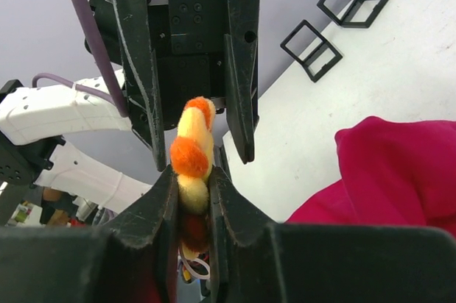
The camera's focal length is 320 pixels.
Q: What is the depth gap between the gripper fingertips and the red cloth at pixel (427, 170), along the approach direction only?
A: 7.3 centimeters from the fingertips.
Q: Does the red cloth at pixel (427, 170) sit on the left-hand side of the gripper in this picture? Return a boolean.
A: false
